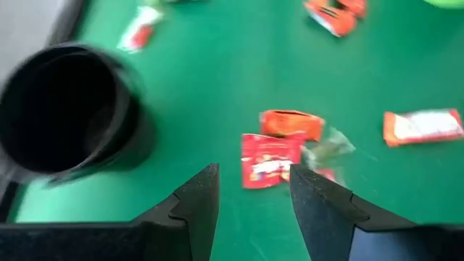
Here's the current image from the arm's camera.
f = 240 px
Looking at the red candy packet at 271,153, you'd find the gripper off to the left in this shot.
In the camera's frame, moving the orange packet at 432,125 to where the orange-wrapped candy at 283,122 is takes 0.173 meters left, 0.004 meters up and 0.024 meters forward.
